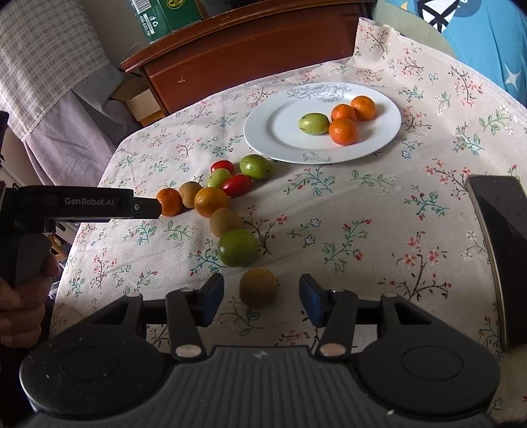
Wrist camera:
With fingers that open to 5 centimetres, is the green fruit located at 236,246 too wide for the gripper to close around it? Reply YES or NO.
NO.
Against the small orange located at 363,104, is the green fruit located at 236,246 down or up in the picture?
down
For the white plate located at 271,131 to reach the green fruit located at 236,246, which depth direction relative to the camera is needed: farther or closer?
closer
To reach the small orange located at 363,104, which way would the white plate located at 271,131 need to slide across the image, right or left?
right
